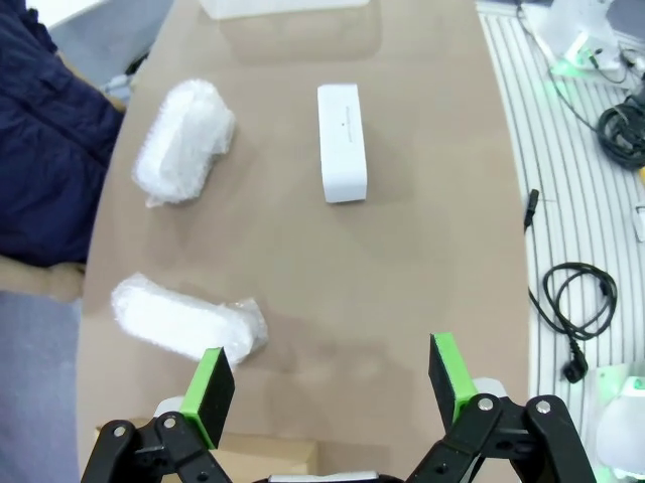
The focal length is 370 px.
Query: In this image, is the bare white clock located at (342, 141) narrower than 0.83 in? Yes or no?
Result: no
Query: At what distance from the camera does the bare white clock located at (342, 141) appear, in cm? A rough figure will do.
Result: I'd estimate 38 cm.
